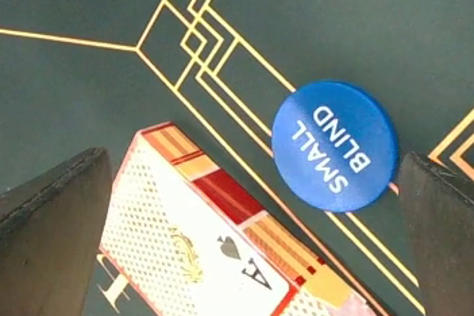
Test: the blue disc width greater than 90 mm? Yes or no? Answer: No
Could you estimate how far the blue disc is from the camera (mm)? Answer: 192
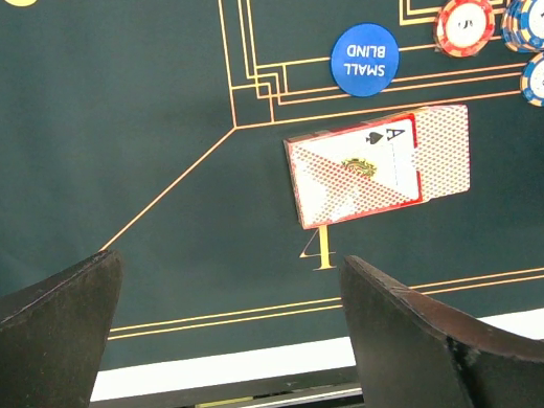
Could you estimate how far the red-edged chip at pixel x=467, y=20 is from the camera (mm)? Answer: 279
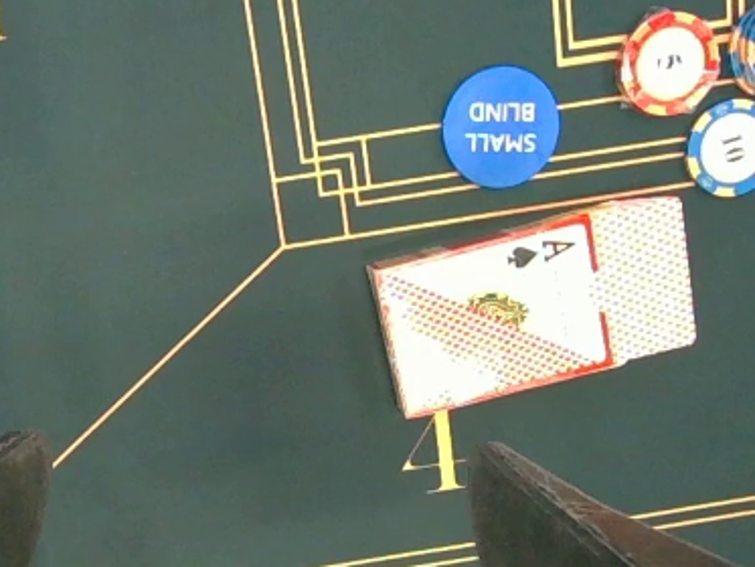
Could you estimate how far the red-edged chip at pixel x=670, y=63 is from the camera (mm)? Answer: 319
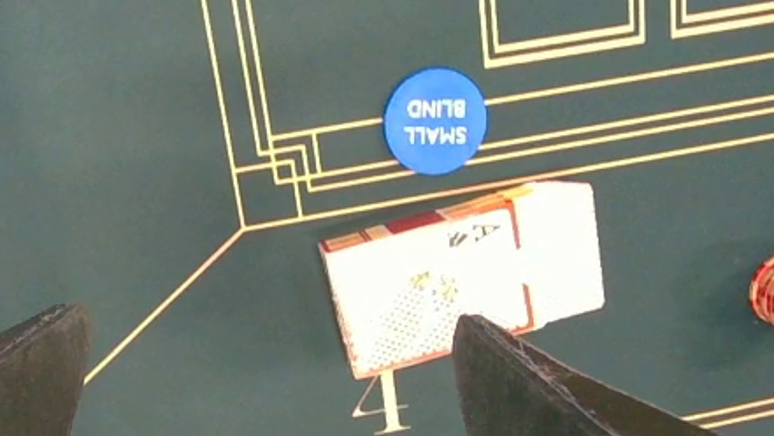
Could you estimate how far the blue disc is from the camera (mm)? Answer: 317
